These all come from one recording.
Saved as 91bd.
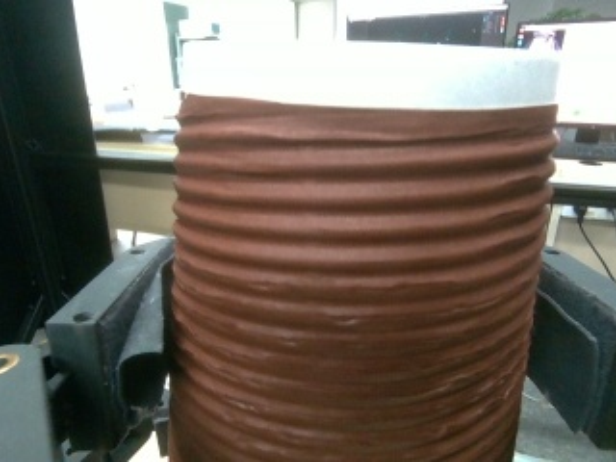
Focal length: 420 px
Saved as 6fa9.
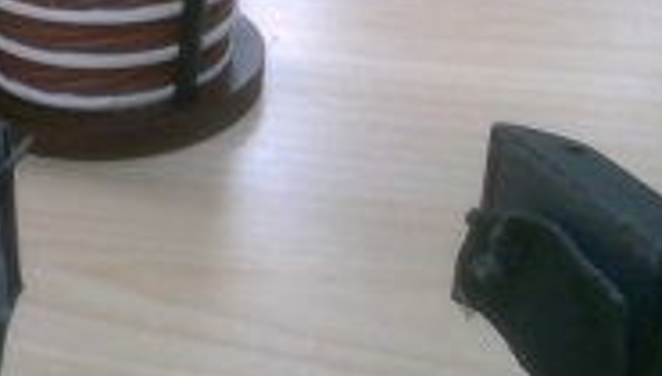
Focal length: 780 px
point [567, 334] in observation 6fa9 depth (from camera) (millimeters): 86
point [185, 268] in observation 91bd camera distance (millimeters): 68
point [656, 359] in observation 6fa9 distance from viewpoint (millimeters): 77
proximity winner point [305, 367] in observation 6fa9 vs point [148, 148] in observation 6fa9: point [305, 367] in observation 6fa9
